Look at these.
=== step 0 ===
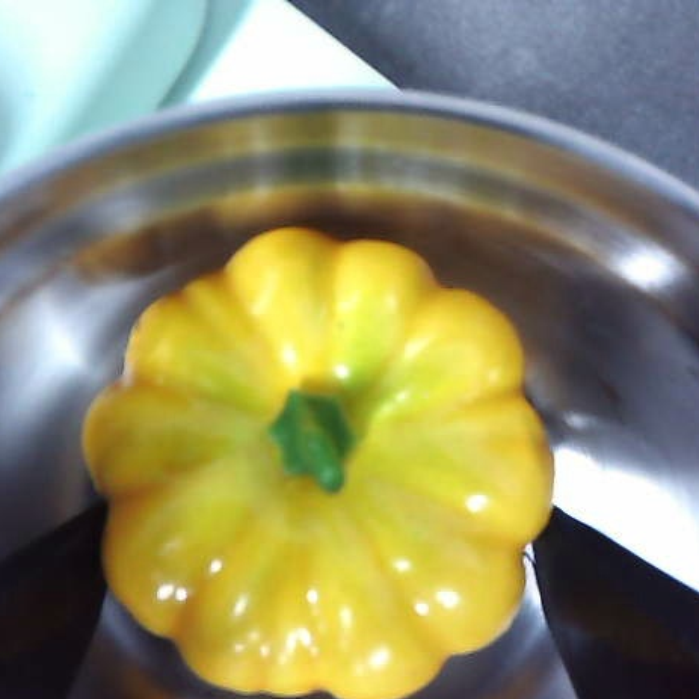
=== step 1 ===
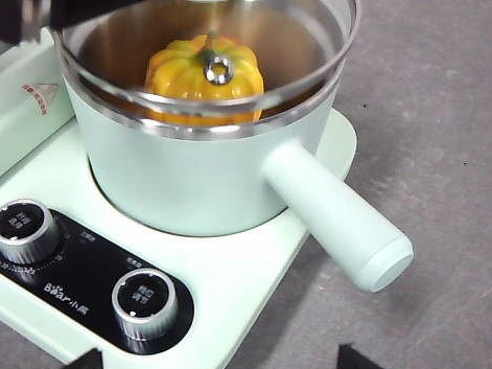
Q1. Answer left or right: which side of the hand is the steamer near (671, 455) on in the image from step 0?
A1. right

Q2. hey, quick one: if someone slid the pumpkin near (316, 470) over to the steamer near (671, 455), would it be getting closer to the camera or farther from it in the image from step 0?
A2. farther

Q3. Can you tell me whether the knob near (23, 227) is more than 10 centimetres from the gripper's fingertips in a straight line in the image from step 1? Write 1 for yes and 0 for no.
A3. 1

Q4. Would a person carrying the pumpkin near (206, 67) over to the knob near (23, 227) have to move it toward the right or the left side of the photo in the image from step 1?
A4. left

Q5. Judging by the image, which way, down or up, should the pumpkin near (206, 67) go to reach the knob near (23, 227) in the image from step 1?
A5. down

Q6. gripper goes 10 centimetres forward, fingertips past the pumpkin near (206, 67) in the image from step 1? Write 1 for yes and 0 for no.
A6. 0

